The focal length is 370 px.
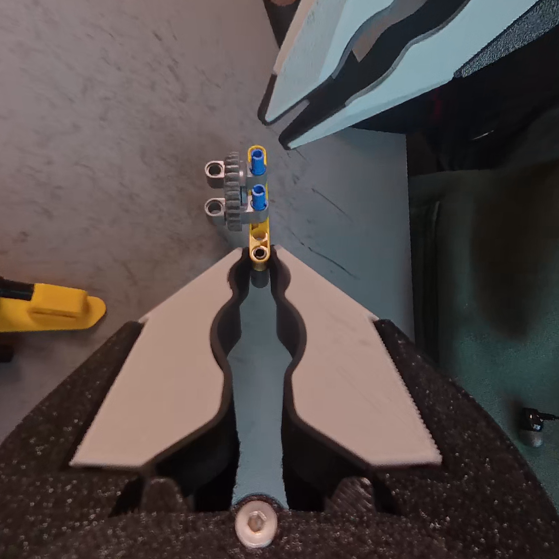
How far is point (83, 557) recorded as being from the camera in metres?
0.05

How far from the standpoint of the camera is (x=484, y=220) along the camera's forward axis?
0.844 feet

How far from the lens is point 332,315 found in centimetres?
9.9

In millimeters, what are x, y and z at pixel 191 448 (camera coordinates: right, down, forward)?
(-16, 30, 65)

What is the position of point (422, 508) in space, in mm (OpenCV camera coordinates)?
(22, 36, 58)

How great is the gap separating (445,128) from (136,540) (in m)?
1.06

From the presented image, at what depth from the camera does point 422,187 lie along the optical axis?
306 millimetres

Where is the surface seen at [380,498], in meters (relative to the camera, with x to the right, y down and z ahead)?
(0.016, 0.036, 0.060)

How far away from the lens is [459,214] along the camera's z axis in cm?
26.9

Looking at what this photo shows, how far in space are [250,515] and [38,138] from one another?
128 millimetres

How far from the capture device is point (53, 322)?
4.21 inches

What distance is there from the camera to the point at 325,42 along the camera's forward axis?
0.12 m

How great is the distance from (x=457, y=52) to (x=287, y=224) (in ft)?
0.32

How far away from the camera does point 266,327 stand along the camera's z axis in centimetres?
16.7

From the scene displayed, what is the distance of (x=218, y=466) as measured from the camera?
72mm
